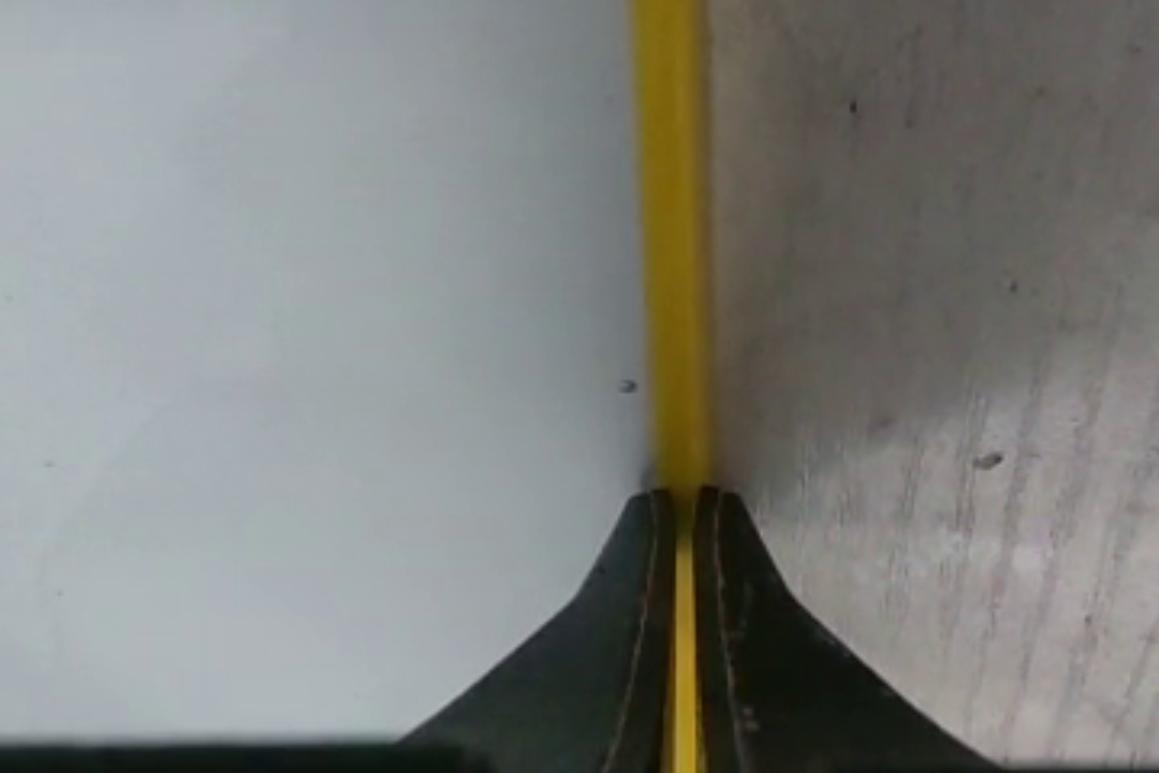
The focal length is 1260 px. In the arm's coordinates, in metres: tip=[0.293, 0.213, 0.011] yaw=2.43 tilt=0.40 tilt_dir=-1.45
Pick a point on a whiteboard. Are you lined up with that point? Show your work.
Whiteboard: pixel (156, 281)
Spot straight below the gripper: (699, 499)
Offset right in the picture: about -0.073 m
Offset up in the picture: about 0.019 m
Picture right, in the arm's axes = (cos(yaw), sin(yaw)) = (cos(2.43), sin(2.43)) = (-0.757, 0.653)
Picture up, in the arm's axes = (-sin(yaw), cos(yaw)) = (-0.653, -0.757)
Move = offset right * picture right + offset up * picture up = -0.073 * (-0.757, 0.653) + 0.019 * (-0.653, -0.757) = (0.043, -0.062) m
Target = tip + move = (0.293, 0.213) + (0.043, -0.062) = (0.336, 0.151) m
Distance to move = sqrt(0.043^2 + (-0.062)^2) = 0.075 m
Lined up (within 0.02 m)? 0.075 >= 0.02, so no
